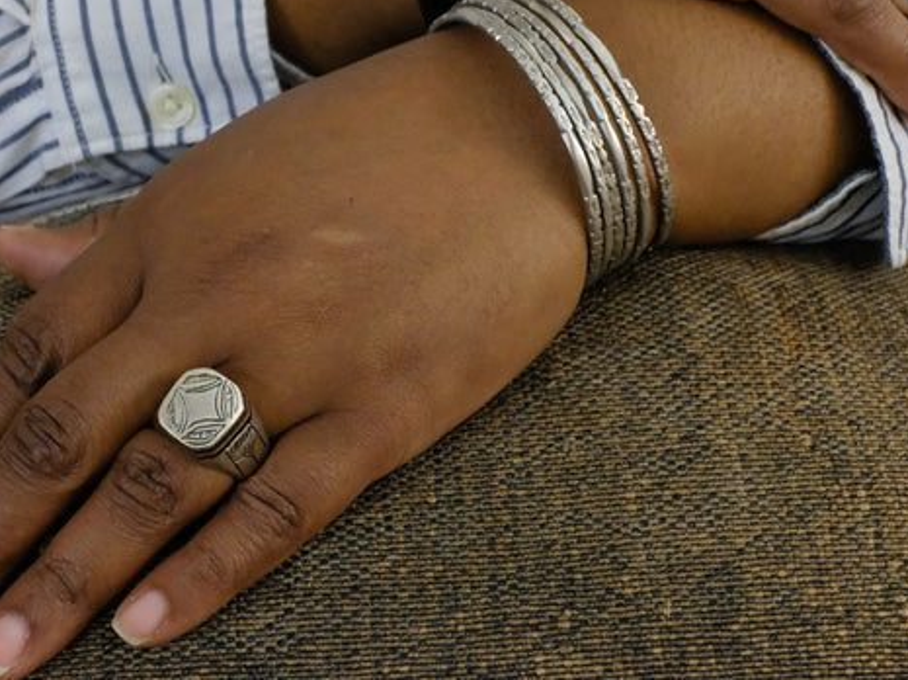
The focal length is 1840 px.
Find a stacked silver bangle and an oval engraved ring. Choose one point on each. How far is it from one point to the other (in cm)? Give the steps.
Stacked silver bangle: pixel (584, 114), depth ≈ 39.0 cm
Oval engraved ring: pixel (213, 423), depth ≈ 35.9 cm
Difference in the image plane ≈ 9.7 cm
Depth difference = 39.0 - 35.9 = 3.1 cm
Total distance = √(difference in the image plane² + depth difference²) = √(9.7² + 3.1²) = 10.2 cm
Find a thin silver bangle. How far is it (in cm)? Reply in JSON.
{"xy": [590, 127], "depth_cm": 38.9}
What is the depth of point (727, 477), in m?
0.378
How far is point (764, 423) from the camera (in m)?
0.387
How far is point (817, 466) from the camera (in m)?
0.380
